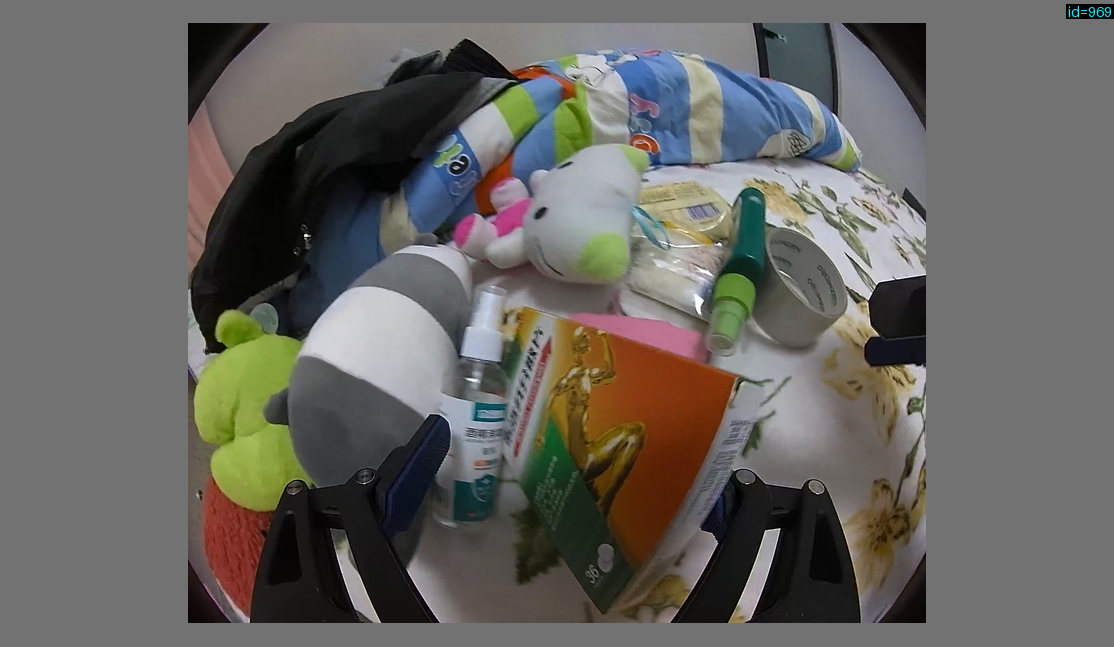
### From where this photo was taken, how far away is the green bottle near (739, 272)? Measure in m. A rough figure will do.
Around 0.14 m

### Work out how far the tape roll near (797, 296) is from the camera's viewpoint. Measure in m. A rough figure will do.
Around 0.12 m

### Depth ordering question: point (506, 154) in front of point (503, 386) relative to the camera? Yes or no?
No

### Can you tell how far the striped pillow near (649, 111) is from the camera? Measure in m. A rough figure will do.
Around 0.27 m

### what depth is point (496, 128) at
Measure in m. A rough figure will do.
Around 0.27 m

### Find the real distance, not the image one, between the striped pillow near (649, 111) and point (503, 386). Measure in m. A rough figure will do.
Around 0.37 m

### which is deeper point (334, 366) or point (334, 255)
Point (334, 255)

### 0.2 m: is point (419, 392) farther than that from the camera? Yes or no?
No

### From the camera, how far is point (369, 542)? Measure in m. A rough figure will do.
Around 0.04 m

